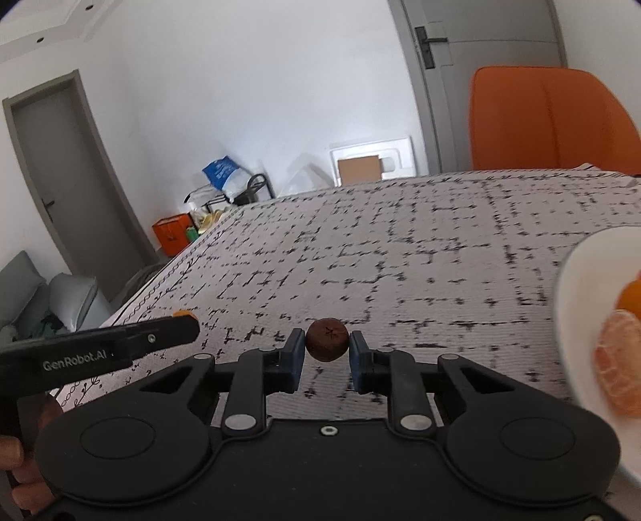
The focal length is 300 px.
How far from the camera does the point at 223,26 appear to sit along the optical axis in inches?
50.00

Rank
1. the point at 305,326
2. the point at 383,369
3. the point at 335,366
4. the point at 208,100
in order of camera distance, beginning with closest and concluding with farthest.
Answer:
the point at 383,369 < the point at 335,366 < the point at 305,326 < the point at 208,100

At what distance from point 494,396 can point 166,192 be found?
101.71 inches

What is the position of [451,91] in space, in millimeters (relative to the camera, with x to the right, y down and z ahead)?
(602, -860, 1212)

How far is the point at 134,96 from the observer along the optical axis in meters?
1.67

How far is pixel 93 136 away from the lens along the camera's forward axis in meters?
1.73

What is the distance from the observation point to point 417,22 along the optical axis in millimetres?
1043

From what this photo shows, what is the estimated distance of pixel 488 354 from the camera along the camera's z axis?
0.501 ft

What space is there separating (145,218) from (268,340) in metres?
2.65

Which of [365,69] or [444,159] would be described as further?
[444,159]

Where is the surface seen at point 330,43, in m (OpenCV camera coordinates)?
(0.004, -1.145, 1.242)

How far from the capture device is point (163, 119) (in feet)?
5.75

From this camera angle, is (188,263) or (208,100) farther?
(208,100)

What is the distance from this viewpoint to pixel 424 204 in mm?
320

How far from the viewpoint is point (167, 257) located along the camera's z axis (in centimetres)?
240.3

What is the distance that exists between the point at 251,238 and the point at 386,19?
1.41 meters

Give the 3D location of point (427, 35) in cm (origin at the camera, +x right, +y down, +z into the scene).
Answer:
(47.2, -111.1, 107.1)

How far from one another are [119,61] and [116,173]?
989 mm

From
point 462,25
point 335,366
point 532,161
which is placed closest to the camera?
point 335,366

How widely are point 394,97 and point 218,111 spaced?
1.10 metres

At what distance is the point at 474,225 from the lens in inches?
10.29

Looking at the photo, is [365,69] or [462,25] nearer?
[462,25]

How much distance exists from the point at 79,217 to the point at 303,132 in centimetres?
190.7
